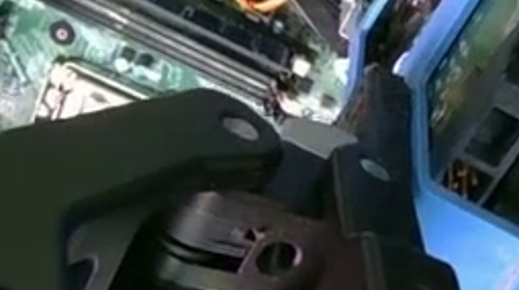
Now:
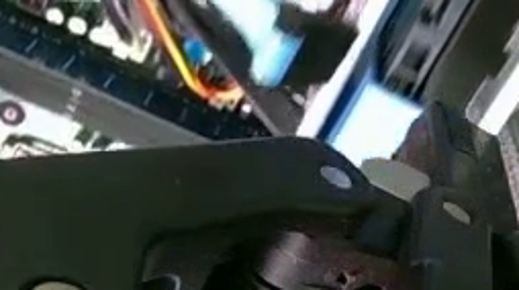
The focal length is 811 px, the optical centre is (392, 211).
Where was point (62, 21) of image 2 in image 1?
out of view
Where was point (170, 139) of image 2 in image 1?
[209, 55]
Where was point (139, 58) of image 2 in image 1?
out of view
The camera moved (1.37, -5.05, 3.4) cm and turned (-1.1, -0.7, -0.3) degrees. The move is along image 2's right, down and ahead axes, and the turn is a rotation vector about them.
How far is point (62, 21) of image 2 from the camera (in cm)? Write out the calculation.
Same point in image 1: out of view, so can't triangulate
Estimated depth ≈ 32.0 cm
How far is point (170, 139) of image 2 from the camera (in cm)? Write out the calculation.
Same point in image 1: (209, 55)
Lens distortion: small
Without the rotation = (209, 55) rotated by (1.1, 0.7, 0.3) degrees = (220, 38)
Parallax in y = 38 - 139 = -101 px
Pixels from centre = 38 - 211 = -173 px
Depth = (focal length * move down - pixels from centre * move ahead) / parallax = (811 * (-5.05) - (-173) * 3.4) / (-101) = (-4095.55 - (-588.2)) / (-101) = -3507.35 / (-101) = 34.7 cm
